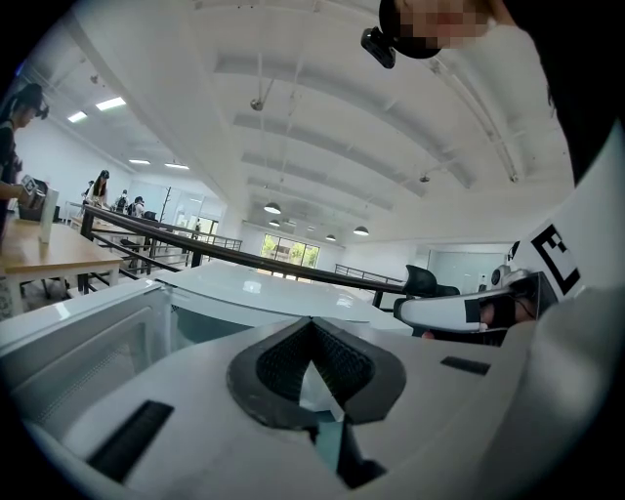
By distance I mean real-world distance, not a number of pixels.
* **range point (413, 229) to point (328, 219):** 3.57 meters
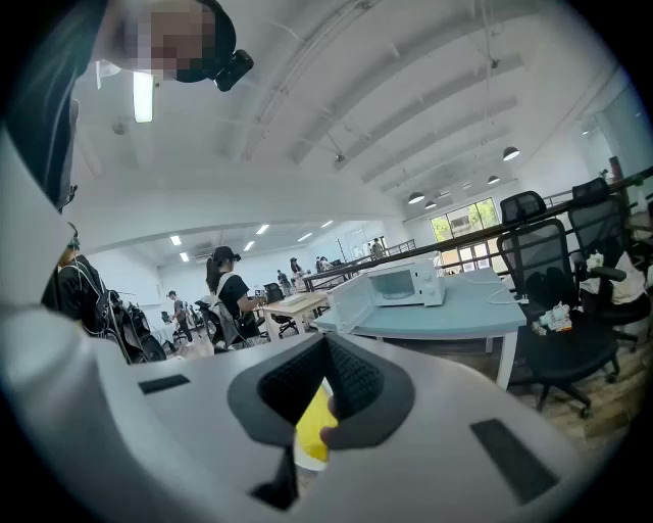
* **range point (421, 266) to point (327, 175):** 4.17 meters
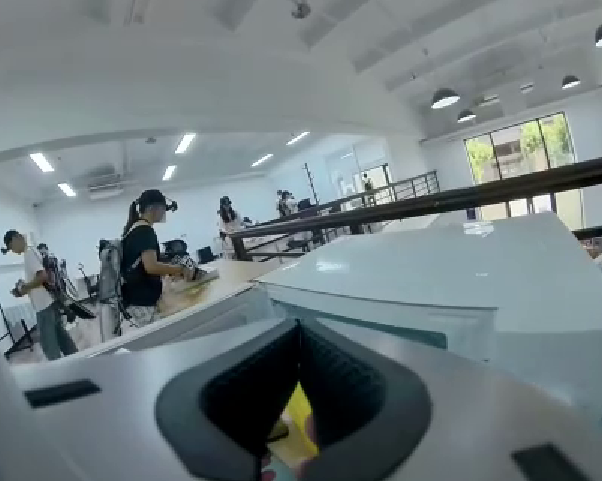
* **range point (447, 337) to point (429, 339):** 0.02 meters
